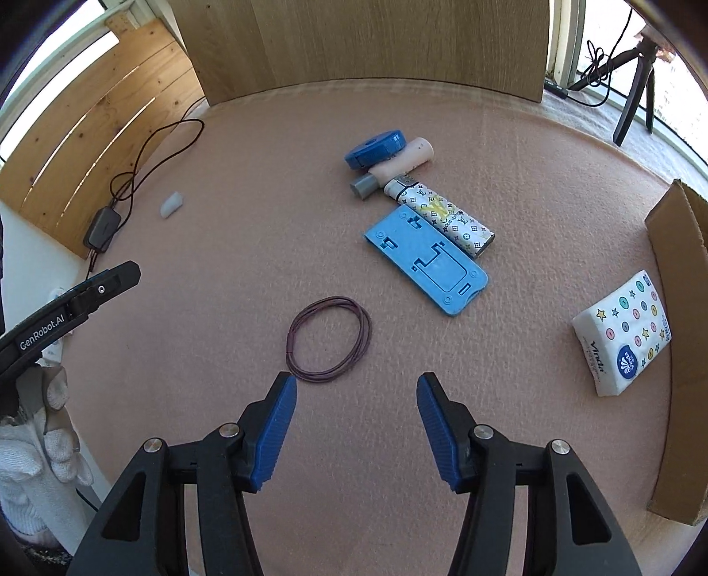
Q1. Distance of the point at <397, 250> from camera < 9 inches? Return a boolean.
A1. True

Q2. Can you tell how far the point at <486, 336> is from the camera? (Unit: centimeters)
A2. 14.4 centimeters.

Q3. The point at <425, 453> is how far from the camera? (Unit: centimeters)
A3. 13.1 centimeters.

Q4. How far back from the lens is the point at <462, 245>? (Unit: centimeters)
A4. 15.9 centimeters.

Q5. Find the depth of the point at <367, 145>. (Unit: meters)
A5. 0.181 meters.

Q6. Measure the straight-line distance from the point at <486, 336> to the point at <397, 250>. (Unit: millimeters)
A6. 75 millimeters.

